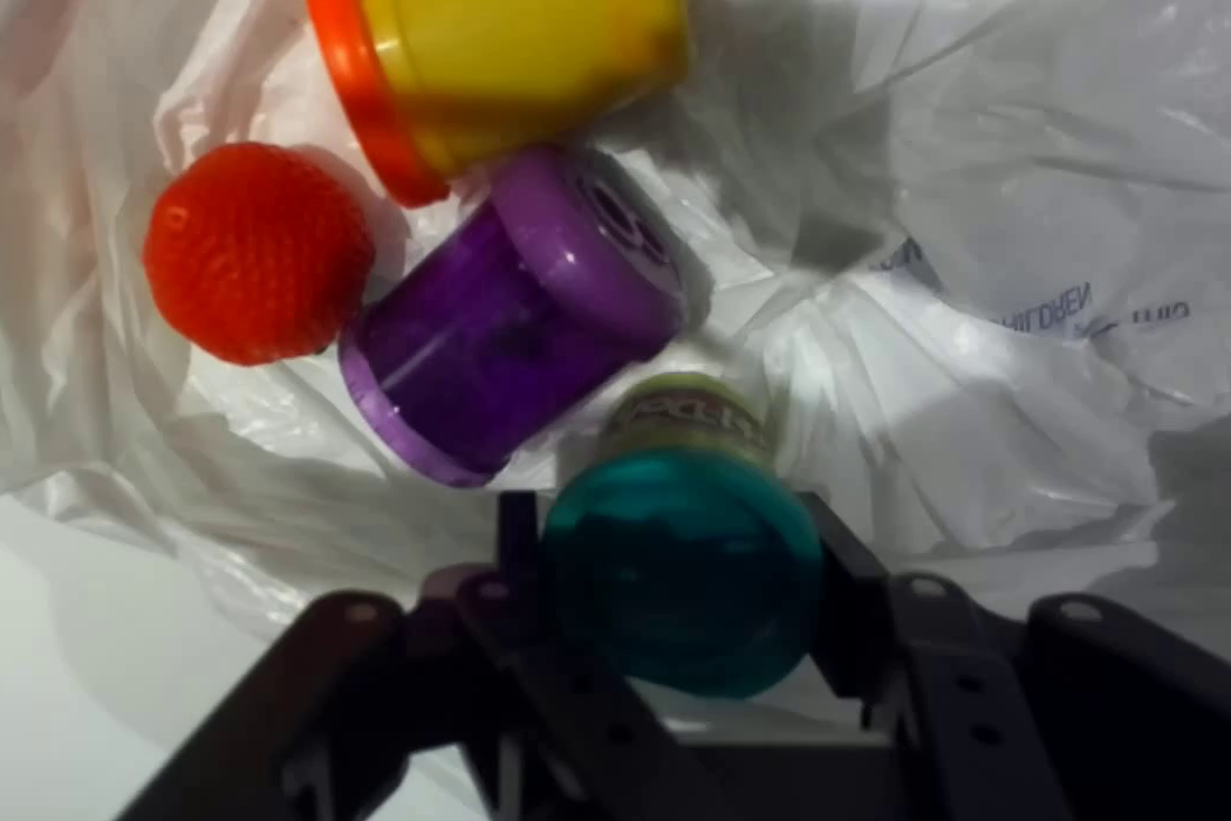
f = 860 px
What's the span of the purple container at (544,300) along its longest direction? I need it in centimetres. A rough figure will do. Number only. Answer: 6
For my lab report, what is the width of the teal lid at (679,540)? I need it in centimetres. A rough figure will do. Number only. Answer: 5
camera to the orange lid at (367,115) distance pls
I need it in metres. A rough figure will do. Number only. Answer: 0.14
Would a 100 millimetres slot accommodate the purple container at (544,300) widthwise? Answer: yes
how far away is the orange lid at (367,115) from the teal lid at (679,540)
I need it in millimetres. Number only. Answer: 86
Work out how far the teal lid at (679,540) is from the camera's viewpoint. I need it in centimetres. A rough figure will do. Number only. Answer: 14
